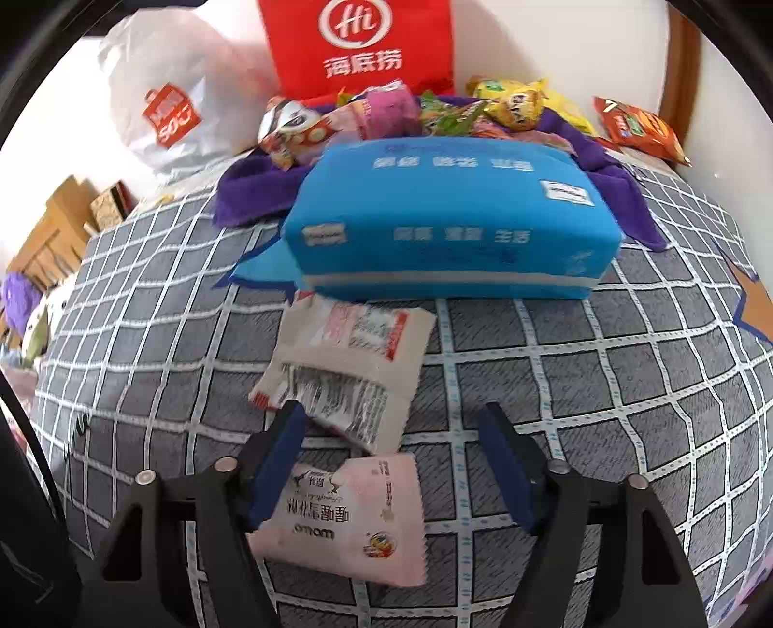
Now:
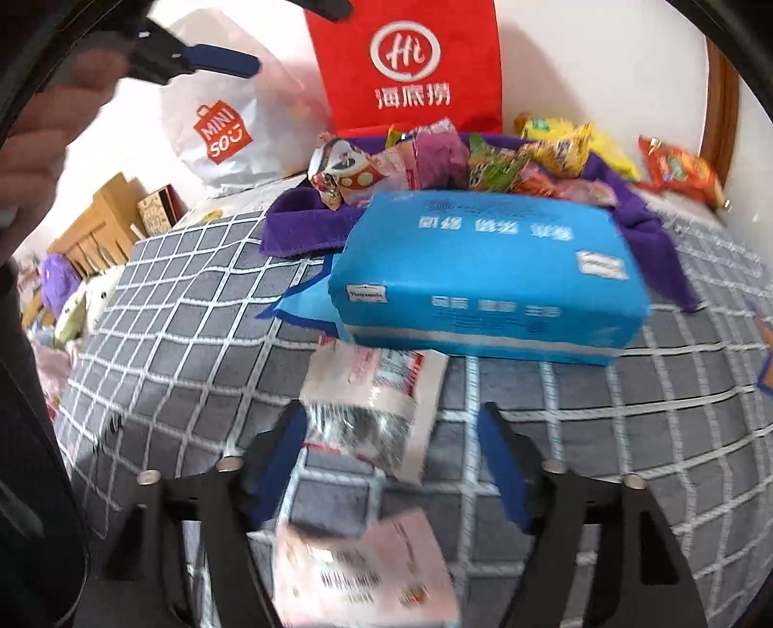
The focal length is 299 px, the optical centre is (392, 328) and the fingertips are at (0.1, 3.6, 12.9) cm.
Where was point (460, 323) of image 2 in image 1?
[427, 258]
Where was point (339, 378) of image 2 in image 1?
[313, 339]
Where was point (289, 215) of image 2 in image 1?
[240, 182]
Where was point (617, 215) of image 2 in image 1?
[577, 161]
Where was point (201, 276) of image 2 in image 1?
[155, 258]
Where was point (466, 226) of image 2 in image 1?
[424, 162]
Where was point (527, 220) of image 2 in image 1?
[486, 155]
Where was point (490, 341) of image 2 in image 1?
[460, 277]
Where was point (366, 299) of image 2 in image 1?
[324, 241]
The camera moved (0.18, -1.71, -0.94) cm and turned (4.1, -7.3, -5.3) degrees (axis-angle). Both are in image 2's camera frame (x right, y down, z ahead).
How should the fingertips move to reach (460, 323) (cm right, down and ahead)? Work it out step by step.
In image 1: (427, 258)
Lens distortion: small
Corrected for the turn = (427, 258) rotated by (-4.1, 7.3, 5.3) degrees = (471, 284)
Disparity in y = 284 − 323 = -39 px
Pixels from centre = 284 − 328 = -44 px
Depth = (focal length × move down − pixels from centre × move ahead) / disparity = (299 × (-1.71) − (-44) × (-0.94)) / (-39) = (-511.29 − 41.36) / (-39) = -552.65 / (-39) = 14.2 cm
Right of the camera = (x − centre x) × depth / focal length = (460 − 392) × 14.2 / 299 = 3.2 cm
Down from the camera = (y − centre y) × depth / focal length = (323 − 328) × 14.2 / 299 = -0.2 cm
From the fingertips = (right, down, depth) − fingertips = (3.2, -0.2, 14.2) − (0.1, 3.6, 12.9) = (3.1, -3.8, 1.3) cm
Is that point where the fingertips would close? no
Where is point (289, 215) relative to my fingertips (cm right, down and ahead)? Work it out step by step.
In image 1: (240, 182)
Lens distortion: too large to triangulate
Depth ≈ 21.8 cm
Right of the camera ≈ -8.3 cm
Down from the camera ≈ -9.1 cm
From the fingertips = (right, down, depth) − fingertips = (-8.3, -9.1, 21.8) − (0.1, 3.6, 12.9) = (-8.4, -12.7, 8.9) cm
Is that point where the fingertips would close? no
